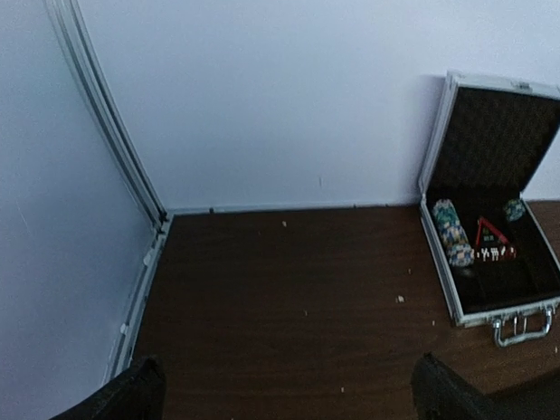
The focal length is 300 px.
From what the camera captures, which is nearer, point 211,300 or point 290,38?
point 290,38

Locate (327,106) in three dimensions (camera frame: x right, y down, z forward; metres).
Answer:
(0.064, -0.141, 0.396)

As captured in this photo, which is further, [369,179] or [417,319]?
[369,179]

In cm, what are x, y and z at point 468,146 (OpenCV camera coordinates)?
(25.7, -9.0, 35.7)

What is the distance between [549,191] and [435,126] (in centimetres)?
33.7

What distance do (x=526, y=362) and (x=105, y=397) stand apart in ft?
1.45

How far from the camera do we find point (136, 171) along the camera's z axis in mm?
475

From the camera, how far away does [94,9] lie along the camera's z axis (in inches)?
11.66

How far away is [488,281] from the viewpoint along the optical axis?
34.7 centimetres

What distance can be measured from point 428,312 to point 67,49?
602mm

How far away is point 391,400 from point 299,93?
395 millimetres

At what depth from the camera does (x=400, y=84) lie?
0.36 m

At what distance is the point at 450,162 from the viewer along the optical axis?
0.38 m

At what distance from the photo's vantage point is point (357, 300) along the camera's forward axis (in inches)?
14.83

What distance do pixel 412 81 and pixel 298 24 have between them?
0.542ft

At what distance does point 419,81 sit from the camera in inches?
13.91

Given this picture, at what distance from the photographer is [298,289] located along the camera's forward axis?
0.40 meters

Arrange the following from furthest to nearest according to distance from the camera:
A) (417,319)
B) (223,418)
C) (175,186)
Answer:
1. (175,186)
2. (417,319)
3. (223,418)

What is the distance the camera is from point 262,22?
0.32 metres

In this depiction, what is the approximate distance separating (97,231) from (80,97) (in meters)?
0.20

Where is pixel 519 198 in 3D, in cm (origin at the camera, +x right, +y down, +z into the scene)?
(42.0, -2.4, 42.0)

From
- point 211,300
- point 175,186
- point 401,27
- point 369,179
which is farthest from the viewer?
point 175,186

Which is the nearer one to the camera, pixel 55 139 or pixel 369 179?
pixel 55 139
